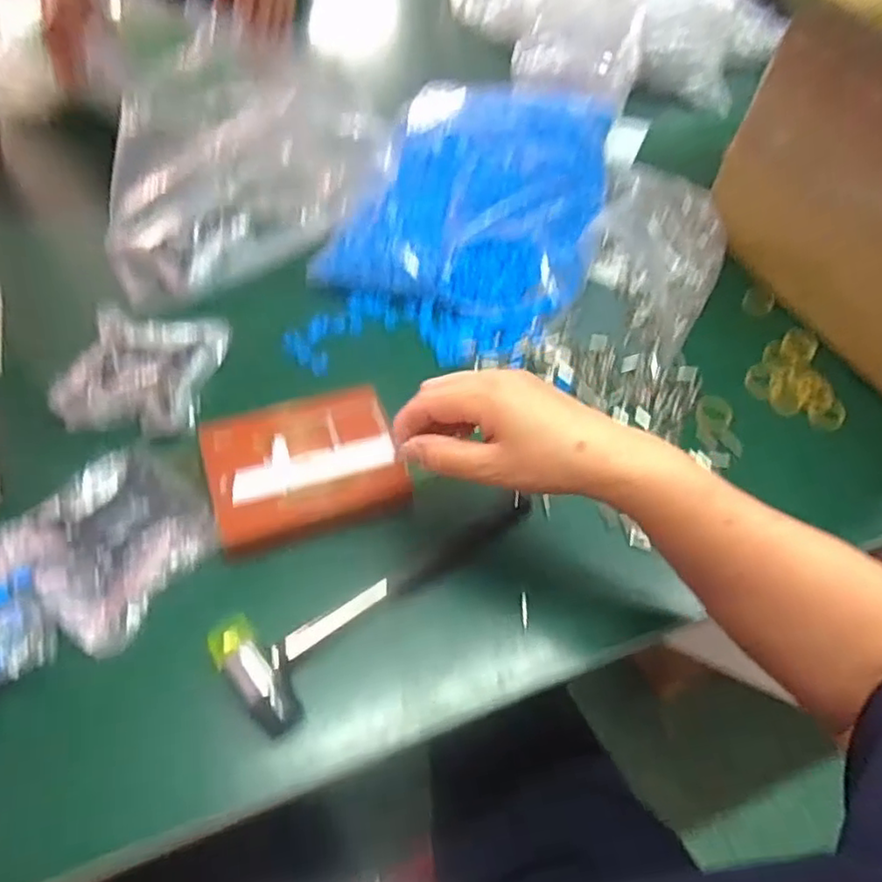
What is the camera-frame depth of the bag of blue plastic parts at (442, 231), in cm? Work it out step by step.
Edge pixels: (544, 92), (442, 335)
True size across the view ~ 27.7 cm
Size in the image = sqrt((544 - 442)**2 + (335 - 92)**2) = 264 px
Focal length ~ 640 px
Depth = focal length * true size / size in the image = 640 * 27.7 / 264 = 67.2 cm
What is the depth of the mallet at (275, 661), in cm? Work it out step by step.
Edge pixels: (263, 727), (523, 495)
True size across the view ~ 24.3 cm
Size in the image = sqrt((523 - 263)**2 + (727 - 495)**2) = 348 px
Depth = focal length * true size / size in the image = 640 * 24.3 / 348 = 44.7 cm
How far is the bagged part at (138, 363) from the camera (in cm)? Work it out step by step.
Edge pixels: (49, 407), (230, 331)
True size across the view ~ 16.5 cm
Size in the image = sqrt((230 - 49)**2 + (407 - 331)**2) = 196 px
Depth = focal length * true size / size in the image = 640 * 16.5 / 196 = 53.9 cm
